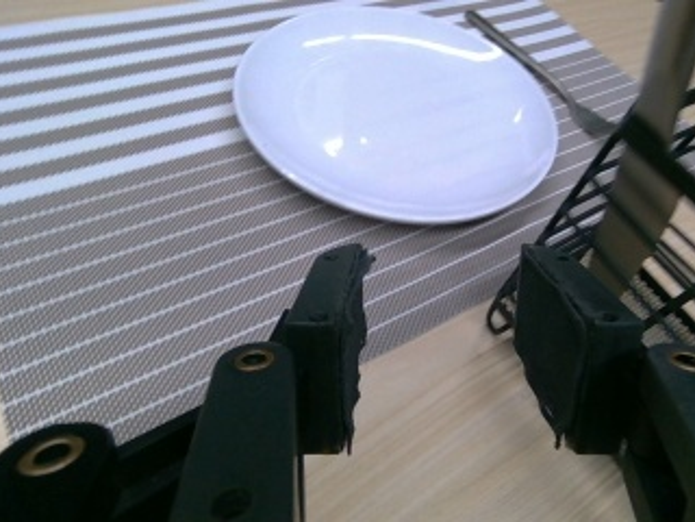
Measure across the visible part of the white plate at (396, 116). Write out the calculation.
Real span ≈ 19.7 cm
Opposite edges: (235, 75), (555, 155)
Span in the image = √((555 − 235)² + (155 − 75)²) = 330 px
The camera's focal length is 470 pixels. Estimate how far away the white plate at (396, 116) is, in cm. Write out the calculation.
Distance = focal length × real span / span in the image = 470 × 19.7 / 330 = 28.1 cm
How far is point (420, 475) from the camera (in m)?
0.189
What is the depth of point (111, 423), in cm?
18.0
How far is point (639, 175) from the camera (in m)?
0.130
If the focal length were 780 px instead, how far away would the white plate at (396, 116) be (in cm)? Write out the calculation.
Distance = focal length × real span / span in the image = 780 × 19.7 / 330 = 46.6 cm
